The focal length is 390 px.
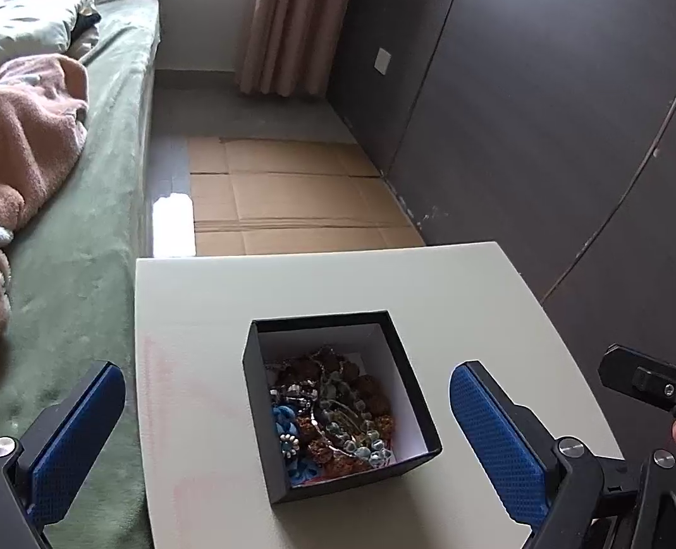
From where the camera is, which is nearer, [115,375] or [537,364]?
[115,375]

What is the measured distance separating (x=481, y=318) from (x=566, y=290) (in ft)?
1.61

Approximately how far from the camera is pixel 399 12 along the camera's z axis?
1157 mm

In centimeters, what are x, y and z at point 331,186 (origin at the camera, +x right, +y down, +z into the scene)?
(-2.0, -29.6, 128.8)

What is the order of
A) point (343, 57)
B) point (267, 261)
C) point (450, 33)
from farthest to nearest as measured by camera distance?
point (343, 57)
point (450, 33)
point (267, 261)

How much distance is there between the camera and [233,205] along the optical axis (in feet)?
3.59

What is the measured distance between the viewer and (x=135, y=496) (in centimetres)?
19.8

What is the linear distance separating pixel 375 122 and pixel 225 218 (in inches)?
28.64

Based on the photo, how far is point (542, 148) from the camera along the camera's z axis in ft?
2.52

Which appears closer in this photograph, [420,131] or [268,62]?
[420,131]

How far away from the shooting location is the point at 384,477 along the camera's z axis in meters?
0.25

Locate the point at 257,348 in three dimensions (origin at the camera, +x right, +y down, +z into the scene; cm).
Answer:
(-5.1, 4.8, 24.2)

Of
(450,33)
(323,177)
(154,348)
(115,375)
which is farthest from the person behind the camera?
(323,177)

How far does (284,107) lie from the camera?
1.62m

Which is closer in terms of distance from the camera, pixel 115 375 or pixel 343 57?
pixel 115 375

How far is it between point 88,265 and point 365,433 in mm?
278

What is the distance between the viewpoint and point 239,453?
0.24 meters

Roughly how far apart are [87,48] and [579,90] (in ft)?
3.48

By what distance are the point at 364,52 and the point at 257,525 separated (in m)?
1.62

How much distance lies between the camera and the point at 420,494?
258 mm

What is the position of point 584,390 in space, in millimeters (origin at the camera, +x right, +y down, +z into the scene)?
(284, 134, 365)

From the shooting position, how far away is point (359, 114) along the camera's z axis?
151.3 centimetres

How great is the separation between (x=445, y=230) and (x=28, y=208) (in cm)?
103.9
